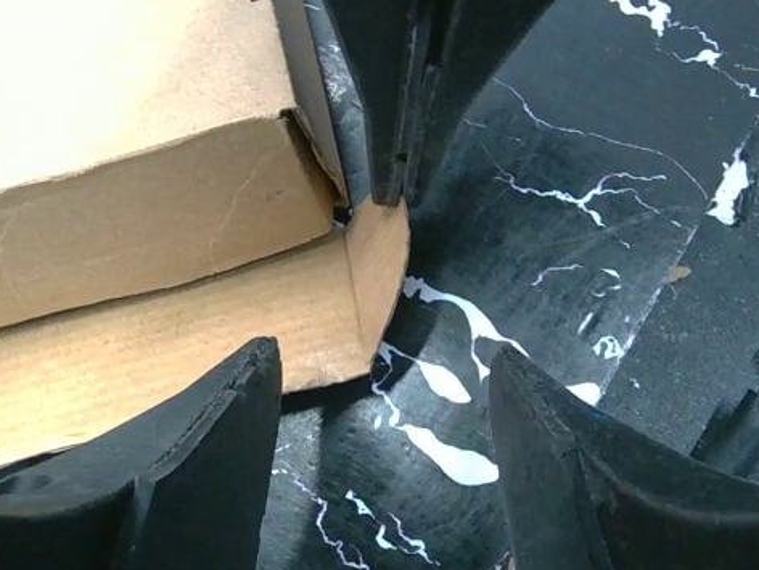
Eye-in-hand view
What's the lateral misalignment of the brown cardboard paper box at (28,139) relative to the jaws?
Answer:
Approximately 3.0 in to the left.
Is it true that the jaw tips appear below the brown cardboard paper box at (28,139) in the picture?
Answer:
Yes.
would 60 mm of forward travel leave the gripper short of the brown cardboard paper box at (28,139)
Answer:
No
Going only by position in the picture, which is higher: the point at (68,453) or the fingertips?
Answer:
The fingertips are higher in the picture.
